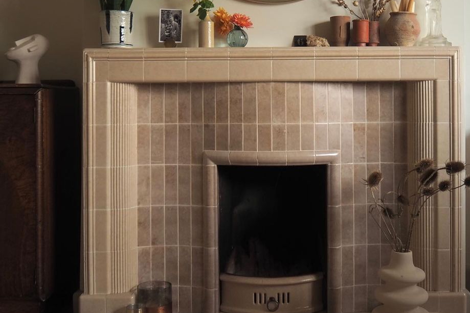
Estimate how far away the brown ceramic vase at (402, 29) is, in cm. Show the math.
Opposite edges: (402, 11), (402, 46)
True size ≈ 15.4 cm
Size in the image = 46 − 11 = 35 px
Focal length ≈ 550 px
Depth = focal length × true size / size in the image = 550 × 15.4 / 35 = 242.0 cm
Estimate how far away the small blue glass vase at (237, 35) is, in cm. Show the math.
Opposite edges: (226, 37), (248, 37)
True size ≈ 9.7 cm
Size in the image = 248 − 226 = 22 px
Depth = focal length × true size / size in the image = 550 × 9.7 / 22 = 242.5 cm
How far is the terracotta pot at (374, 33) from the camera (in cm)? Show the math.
Opposite edges: (374, 21), (374, 46)
True size ≈ 11.3 cm
Size in the image = 46 − 21 = 25 px
Depth = focal length × true size / size in the image = 550 × 11.3 / 25 = 248.6 cm
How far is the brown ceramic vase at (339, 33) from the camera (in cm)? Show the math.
Opposite edges: (340, 15), (340, 46)
True size ≈ 13.9 cm
Size in the image = 46 − 15 = 31 px
Depth = focal length × true size / size in the image = 550 × 13.9 / 31 = 246.6 cm
